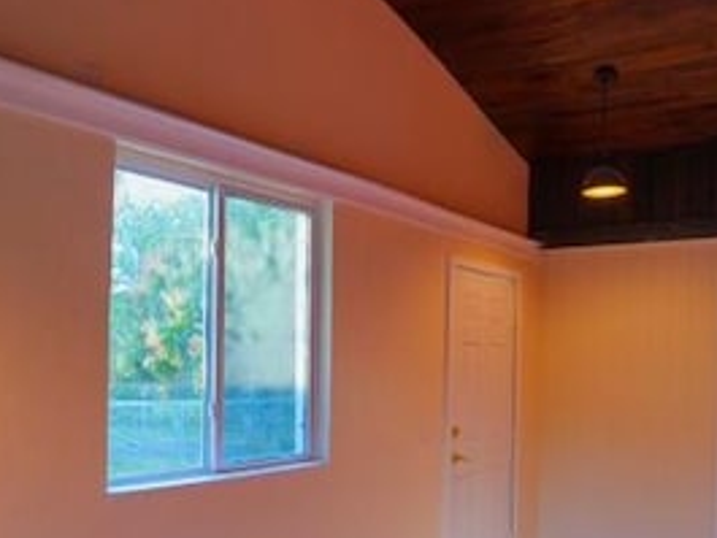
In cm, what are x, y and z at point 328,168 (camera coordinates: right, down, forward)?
(-14, -44, 403)

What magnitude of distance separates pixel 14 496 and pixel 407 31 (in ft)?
11.1

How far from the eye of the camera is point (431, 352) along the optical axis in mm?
4904

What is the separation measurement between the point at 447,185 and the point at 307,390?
178 centimetres

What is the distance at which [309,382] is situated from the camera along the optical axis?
4070 millimetres

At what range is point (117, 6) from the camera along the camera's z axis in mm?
3180

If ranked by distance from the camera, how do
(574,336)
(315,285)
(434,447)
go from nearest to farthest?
(315,285)
(434,447)
(574,336)

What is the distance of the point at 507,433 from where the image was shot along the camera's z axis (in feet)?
19.0

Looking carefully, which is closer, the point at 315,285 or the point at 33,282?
the point at 33,282

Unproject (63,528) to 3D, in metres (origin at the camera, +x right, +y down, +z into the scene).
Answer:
(-0.99, 0.87, 2.74)

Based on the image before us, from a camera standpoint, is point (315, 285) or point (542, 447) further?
point (542, 447)

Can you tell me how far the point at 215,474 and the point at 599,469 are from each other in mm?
3482

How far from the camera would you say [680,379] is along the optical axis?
5750 mm

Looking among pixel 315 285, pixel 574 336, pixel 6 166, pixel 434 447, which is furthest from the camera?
pixel 574 336

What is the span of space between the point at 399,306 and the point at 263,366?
1065 mm

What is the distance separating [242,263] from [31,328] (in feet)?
3.87

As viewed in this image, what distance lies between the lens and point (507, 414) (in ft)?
19.0

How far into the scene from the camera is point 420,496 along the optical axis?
4725 mm

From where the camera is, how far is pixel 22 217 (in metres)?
2.73

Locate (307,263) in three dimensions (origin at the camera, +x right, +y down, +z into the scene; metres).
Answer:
(-0.25, -0.01, 4.13)

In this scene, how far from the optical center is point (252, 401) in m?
3.73

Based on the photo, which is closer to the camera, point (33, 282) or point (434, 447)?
point (33, 282)

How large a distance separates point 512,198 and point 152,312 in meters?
3.41
